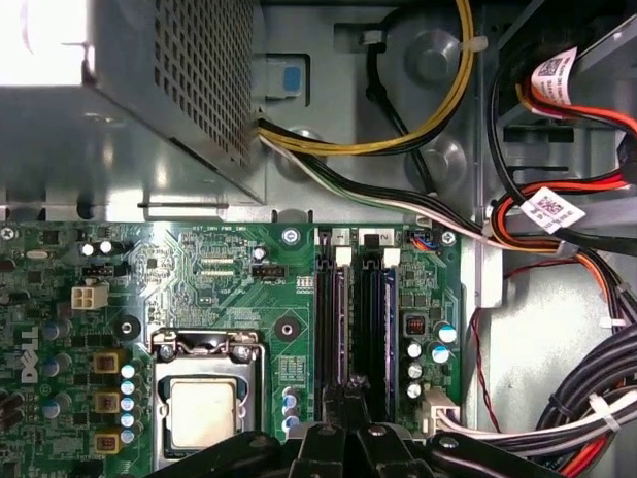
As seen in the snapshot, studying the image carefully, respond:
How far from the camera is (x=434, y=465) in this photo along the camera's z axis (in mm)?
100

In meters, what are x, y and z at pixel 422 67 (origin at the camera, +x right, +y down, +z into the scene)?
(0.051, -0.084, 0.200)

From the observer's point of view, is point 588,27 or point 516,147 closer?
point 588,27

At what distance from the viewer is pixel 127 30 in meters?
0.06

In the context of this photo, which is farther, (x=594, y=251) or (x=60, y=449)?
(x=60, y=449)

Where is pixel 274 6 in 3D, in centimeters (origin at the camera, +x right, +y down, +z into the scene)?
(-2.2, -11.5, 20.1)

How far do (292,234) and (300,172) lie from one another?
32 millimetres

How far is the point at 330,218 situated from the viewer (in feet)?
0.65

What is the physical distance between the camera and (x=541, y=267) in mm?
202

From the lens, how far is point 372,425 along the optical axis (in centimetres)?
11.7

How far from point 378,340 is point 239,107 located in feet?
0.36

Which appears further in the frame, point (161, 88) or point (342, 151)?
point (342, 151)

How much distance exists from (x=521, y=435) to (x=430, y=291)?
0.07 m

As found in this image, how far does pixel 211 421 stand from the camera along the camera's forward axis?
0.599ft

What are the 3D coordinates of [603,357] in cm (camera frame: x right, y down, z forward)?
(9.7, 4.1, 13.7)

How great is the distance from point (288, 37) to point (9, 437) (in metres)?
0.23

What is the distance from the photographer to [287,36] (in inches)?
7.90

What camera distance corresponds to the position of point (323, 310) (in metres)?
0.18

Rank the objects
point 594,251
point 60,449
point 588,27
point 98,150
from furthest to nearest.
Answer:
1. point 60,449
2. point 594,251
3. point 588,27
4. point 98,150

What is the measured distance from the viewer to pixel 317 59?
7.89 inches

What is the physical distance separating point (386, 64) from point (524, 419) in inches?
7.49

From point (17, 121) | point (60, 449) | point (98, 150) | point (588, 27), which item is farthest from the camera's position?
point (60, 449)

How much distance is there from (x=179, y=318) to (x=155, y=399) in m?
0.04
